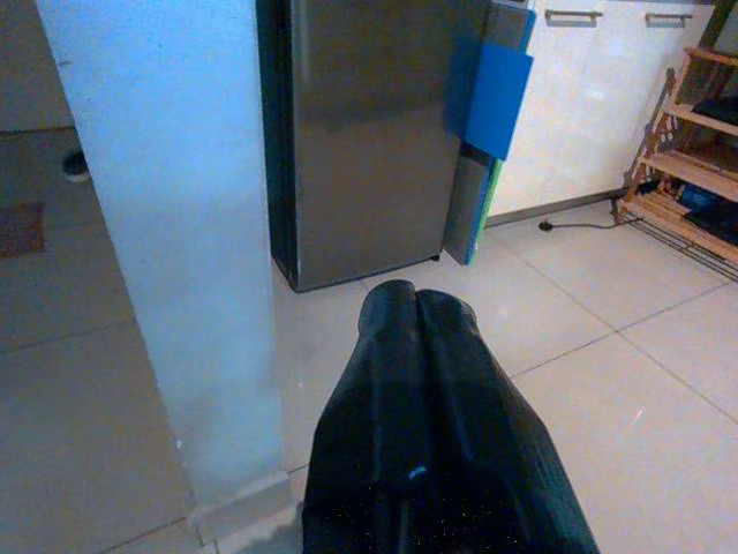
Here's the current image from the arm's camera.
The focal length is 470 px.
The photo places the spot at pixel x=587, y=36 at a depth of 1182mm.
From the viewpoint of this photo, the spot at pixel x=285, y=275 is 1252mm away.
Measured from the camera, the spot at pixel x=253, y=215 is 465mm away.
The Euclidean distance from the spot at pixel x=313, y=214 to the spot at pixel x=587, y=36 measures 831mm.
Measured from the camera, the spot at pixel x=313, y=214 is 1086mm away.
